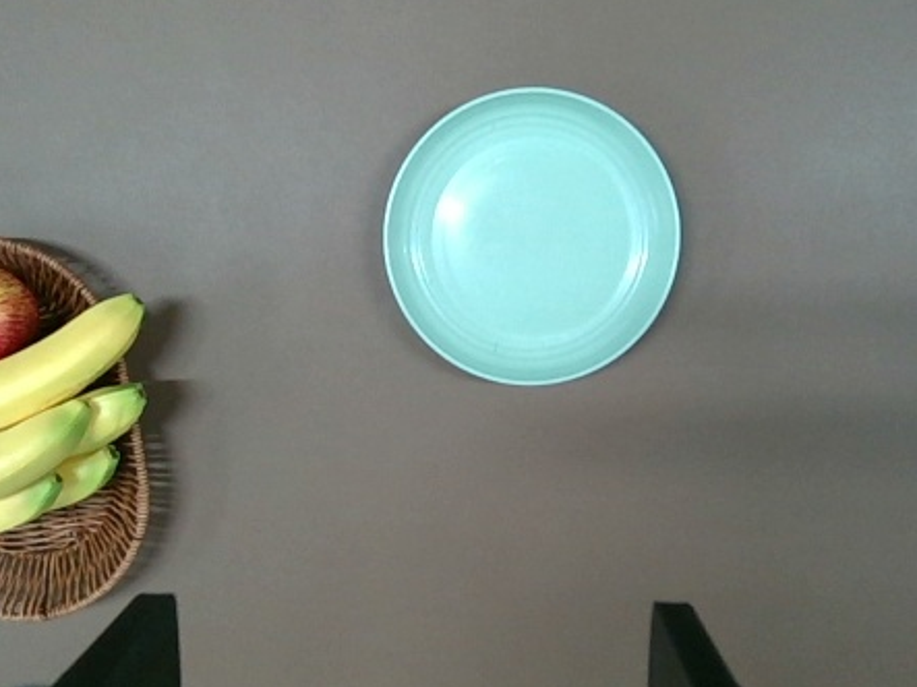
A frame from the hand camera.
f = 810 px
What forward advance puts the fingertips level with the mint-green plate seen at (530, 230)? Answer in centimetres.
40.2 cm.
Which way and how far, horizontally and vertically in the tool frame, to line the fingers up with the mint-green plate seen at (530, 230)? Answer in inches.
It's 2.1 in right and 4.2 in up in the gripper's frame.
